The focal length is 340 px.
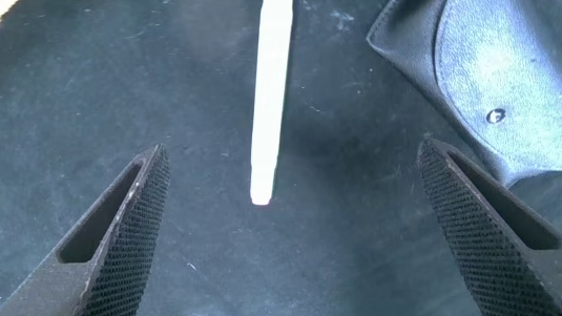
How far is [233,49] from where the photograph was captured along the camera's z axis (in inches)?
7.85

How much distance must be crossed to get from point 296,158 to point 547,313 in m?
0.17

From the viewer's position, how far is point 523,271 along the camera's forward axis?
0.07 meters

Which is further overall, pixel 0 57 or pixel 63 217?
pixel 63 217

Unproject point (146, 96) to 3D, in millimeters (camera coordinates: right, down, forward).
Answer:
(-83, -38, 205)

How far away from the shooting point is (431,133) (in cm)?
23.6

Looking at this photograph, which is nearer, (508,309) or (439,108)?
(508,309)

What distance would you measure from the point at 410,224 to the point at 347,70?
5.18 inches

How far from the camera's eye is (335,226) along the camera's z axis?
261 millimetres

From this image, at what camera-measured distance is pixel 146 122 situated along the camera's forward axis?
212mm

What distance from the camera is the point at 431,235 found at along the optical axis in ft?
0.89

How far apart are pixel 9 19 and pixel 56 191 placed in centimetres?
11.0

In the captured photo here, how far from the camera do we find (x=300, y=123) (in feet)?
0.73

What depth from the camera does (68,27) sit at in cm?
18.5

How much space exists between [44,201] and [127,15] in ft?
0.47

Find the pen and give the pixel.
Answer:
[271,82]

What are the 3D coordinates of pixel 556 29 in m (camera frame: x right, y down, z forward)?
(0.167, -0.078, 0.214)

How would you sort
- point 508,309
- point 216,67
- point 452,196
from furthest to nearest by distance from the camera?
1. point 216,67
2. point 452,196
3. point 508,309
